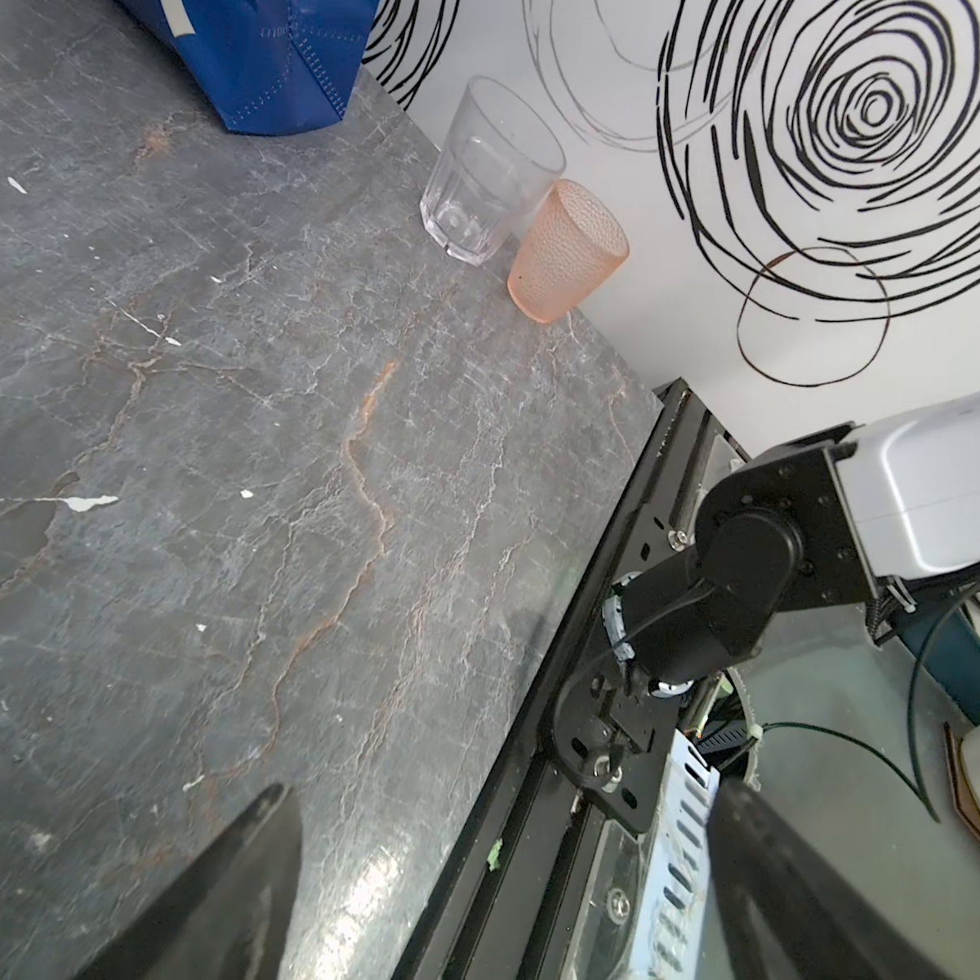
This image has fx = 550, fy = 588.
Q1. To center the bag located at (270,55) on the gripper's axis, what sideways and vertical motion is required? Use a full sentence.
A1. The sideways and vertical offset from the gripper's axis to the bag located at (270,55) is 0.133 metres left and 0.157 metres up.

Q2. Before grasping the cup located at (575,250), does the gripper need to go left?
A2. no

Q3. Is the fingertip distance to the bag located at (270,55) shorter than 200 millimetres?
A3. no

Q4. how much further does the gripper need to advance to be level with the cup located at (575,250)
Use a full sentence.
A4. Along the tool axis, the cup located at (575,250) sits beyond the tool tip by 0.364 metres.

